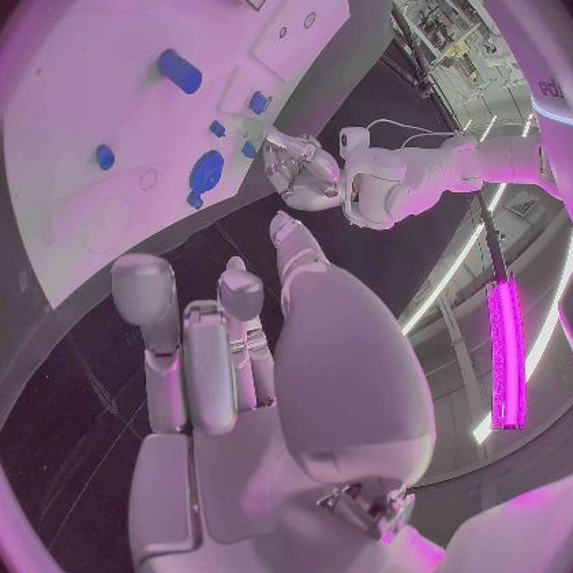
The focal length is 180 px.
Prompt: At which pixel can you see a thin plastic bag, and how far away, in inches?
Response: No thin plastic bag in this image.

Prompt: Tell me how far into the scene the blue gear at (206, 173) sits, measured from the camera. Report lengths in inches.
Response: 9 inches.

